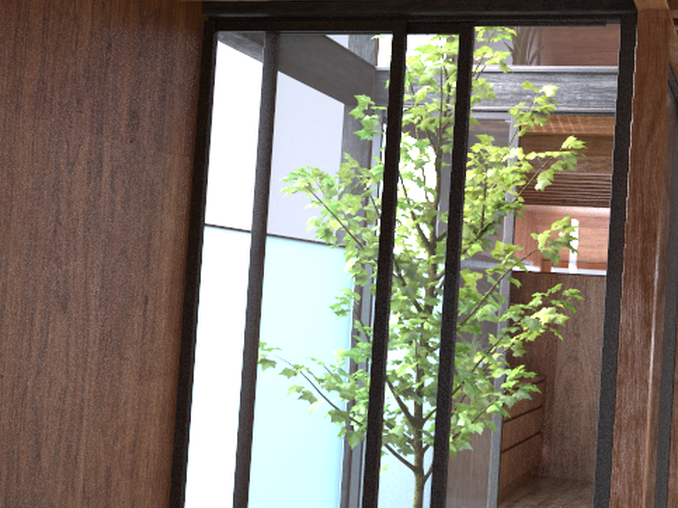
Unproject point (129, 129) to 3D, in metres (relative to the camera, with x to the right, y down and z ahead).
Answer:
(-0.68, -0.41, 4.07)

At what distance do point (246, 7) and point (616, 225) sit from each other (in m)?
1.53

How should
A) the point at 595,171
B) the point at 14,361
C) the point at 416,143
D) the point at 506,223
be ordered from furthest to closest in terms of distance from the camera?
1. the point at 595,171
2. the point at 506,223
3. the point at 416,143
4. the point at 14,361

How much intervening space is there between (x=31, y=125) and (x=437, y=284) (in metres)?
1.50

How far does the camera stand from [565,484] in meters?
9.07

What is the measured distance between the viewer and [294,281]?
4.40 metres

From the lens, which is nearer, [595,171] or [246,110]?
[246,110]

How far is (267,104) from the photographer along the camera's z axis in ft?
14.6

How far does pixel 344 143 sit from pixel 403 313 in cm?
63

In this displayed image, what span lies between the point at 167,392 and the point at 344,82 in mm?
1264

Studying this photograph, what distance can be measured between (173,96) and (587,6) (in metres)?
1.45

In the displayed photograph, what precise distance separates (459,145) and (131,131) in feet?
3.64

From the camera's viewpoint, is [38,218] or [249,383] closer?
[38,218]

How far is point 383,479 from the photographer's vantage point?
4311mm

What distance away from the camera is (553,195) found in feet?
30.7

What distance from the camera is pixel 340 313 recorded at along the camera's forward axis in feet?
14.2

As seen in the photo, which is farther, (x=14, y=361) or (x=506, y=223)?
(x=506, y=223)

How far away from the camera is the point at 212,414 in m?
4.48

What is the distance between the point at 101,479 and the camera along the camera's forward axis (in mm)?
4025

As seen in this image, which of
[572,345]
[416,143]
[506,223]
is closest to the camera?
[416,143]

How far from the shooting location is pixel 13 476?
3.55 m

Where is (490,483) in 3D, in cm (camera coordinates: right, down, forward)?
(76, 114, 621)

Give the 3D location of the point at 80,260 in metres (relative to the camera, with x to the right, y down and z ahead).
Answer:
(-0.79, 0.02, 3.83)
